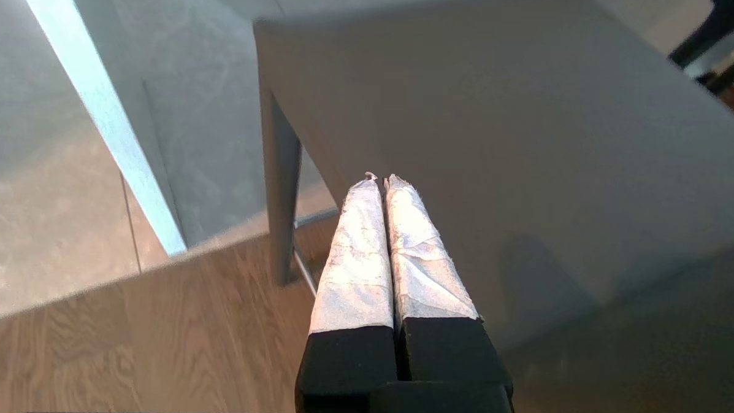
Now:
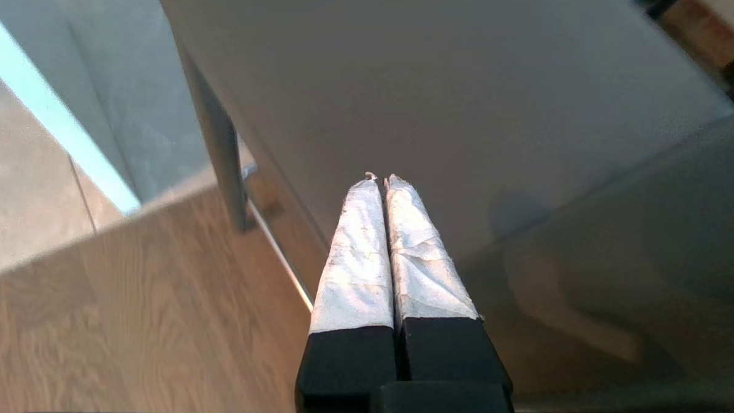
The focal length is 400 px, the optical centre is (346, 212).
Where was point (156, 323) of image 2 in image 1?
[187, 371]
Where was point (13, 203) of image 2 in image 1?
[68, 237]
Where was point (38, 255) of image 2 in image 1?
[83, 290]
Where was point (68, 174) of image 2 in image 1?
[122, 214]
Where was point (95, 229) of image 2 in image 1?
[141, 269]
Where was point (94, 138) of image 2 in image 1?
[156, 181]
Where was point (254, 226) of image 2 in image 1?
[295, 279]
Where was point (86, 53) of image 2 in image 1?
[153, 106]
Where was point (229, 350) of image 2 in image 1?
[259, 407]
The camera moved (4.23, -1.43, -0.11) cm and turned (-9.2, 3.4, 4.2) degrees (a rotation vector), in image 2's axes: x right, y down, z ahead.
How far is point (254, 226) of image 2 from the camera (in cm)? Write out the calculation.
Match in image 1: (295, 279)
Lens distortion: small
Corrected for the turn = (295, 279) rotated by (9.2, -3.4, -4.2) degrees = (274, 219)
Shift in x = 274 - 254 = 20 px
Pixels from centre = 274 - 346 = -72 px
Depth = (focal length · move right - pixels from centre · move ahead) / shift = (400 · 4.23 - (-72) · (-0.11)) / 20 = (1692 - 7.92) / 20 = 1684.08 / 20 = 84.2 cm
